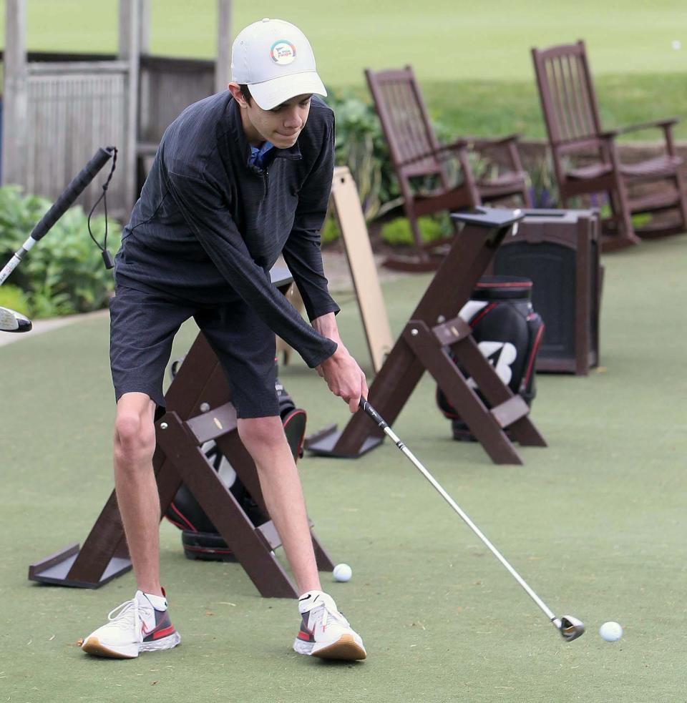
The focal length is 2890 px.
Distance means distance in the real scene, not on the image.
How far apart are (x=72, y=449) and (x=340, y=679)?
5.39 m

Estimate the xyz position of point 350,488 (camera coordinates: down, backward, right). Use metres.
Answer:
(0.53, -11.13, 0.03)

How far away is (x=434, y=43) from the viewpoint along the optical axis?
44219mm

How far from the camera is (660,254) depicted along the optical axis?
24469 millimetres

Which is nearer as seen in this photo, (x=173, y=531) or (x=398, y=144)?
(x=173, y=531)

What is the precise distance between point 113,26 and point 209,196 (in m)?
38.9

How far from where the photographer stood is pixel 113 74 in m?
24.3

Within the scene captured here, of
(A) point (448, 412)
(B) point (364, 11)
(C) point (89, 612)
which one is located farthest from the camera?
(B) point (364, 11)

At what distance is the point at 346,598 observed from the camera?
8500 millimetres

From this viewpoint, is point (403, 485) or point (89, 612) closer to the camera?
point (89, 612)

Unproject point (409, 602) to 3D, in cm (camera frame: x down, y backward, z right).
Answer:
(73, -841, 19)

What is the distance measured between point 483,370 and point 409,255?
1389 centimetres

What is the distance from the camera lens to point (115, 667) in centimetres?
733

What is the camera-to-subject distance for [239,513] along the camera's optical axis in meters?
8.59

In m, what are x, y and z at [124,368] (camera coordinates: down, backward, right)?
(0.04, -7.40, -0.56)

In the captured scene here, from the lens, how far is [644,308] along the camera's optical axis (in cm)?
1975

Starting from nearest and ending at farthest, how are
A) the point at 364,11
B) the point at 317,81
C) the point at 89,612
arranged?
the point at 317,81 < the point at 89,612 < the point at 364,11

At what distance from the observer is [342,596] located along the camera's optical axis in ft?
28.0

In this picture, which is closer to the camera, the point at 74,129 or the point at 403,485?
the point at 403,485

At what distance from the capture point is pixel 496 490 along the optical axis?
10984mm

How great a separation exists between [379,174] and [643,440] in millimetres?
15104

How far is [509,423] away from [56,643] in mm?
4479

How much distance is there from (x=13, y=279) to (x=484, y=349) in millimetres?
7926
